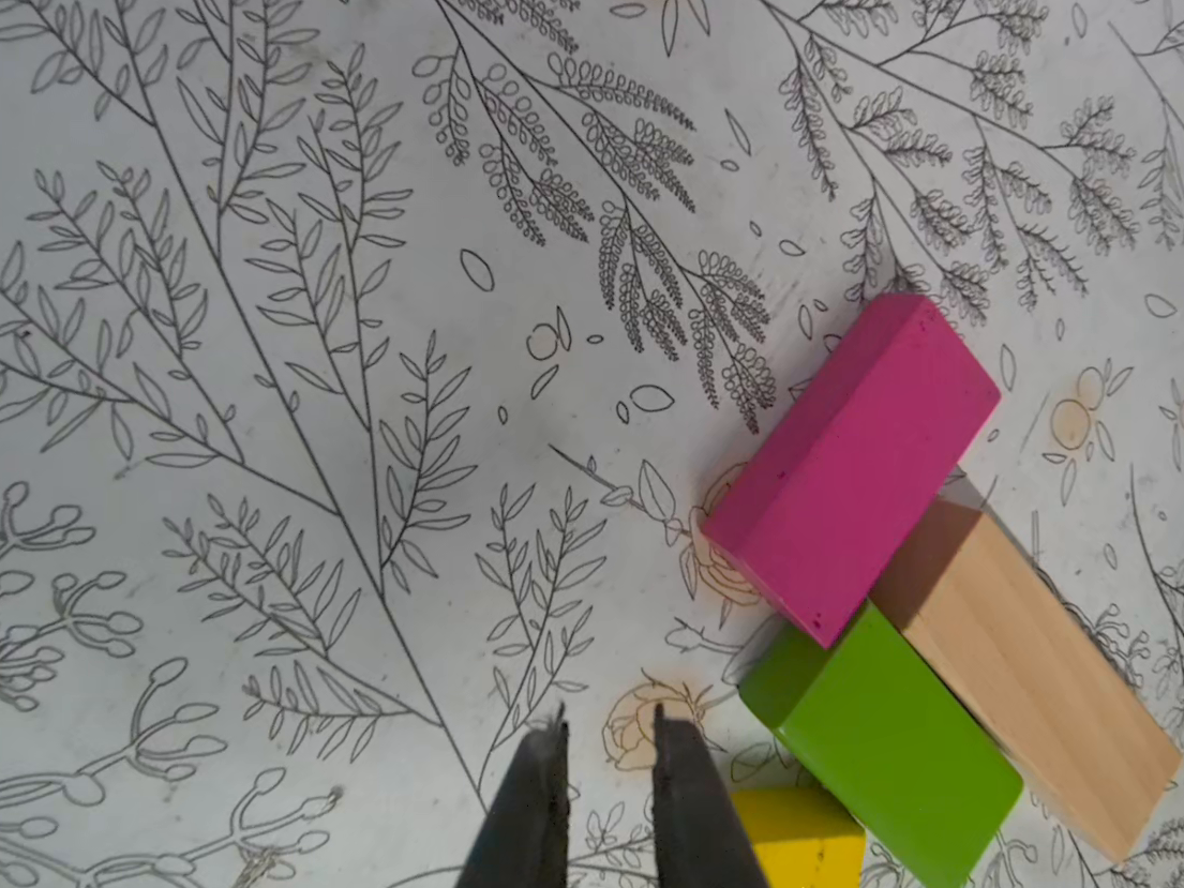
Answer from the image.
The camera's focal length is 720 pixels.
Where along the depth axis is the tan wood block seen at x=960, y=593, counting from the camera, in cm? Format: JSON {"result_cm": 14.6}
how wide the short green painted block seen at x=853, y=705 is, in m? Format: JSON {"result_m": 0.030}
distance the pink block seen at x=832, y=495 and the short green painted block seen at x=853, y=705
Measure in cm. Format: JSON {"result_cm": 4.0}
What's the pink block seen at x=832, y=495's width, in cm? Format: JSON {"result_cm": 3.2}
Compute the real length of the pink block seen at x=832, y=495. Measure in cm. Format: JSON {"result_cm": 6.0}
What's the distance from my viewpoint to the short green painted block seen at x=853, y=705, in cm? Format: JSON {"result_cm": 14.0}
